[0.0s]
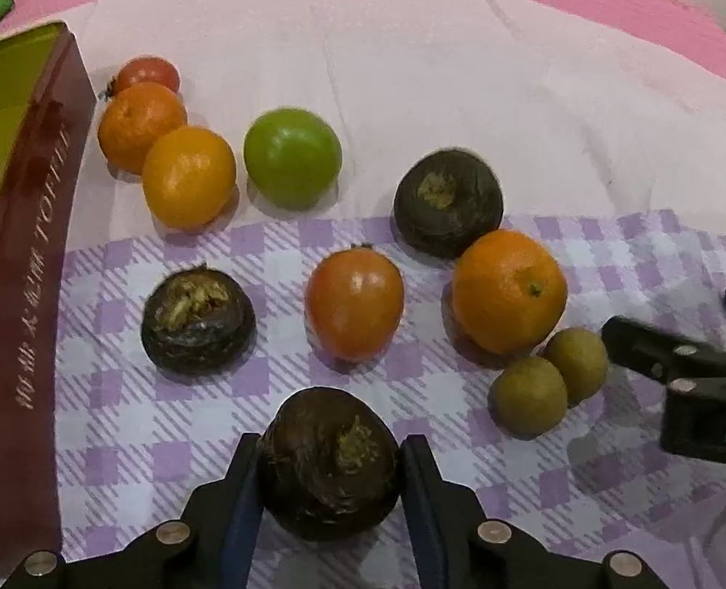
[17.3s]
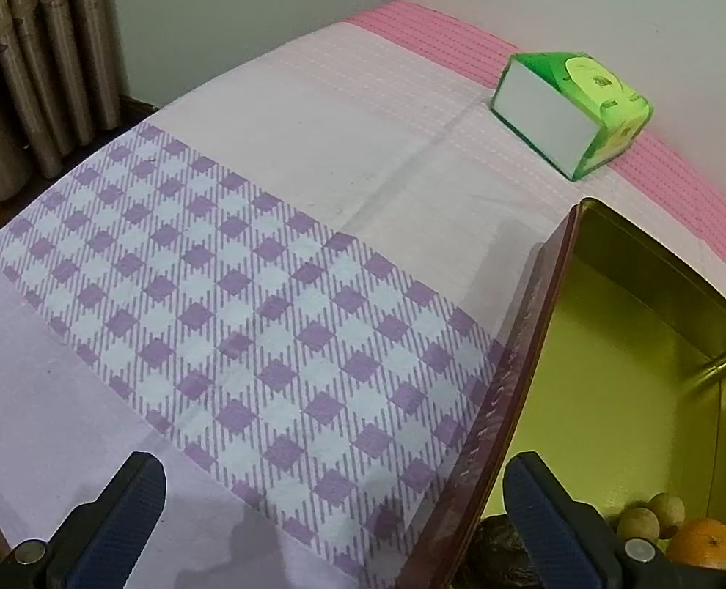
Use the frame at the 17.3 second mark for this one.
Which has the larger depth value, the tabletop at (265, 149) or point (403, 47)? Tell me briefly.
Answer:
point (403, 47)
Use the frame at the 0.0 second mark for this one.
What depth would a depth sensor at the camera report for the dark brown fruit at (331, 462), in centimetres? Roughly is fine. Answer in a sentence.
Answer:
The depth is 10 centimetres.
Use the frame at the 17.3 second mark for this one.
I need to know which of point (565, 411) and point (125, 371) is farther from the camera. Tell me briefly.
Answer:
Point (565, 411), by depth.
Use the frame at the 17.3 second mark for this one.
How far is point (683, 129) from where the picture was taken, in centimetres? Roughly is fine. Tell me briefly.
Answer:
40 centimetres from the camera.
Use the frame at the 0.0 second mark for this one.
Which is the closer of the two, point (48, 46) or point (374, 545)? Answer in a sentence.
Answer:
Point (374, 545) is the nearer one.
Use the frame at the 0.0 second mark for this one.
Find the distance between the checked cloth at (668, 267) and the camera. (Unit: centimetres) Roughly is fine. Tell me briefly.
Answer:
Looks like 18 centimetres.
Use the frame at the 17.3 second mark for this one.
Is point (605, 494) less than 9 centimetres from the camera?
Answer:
no
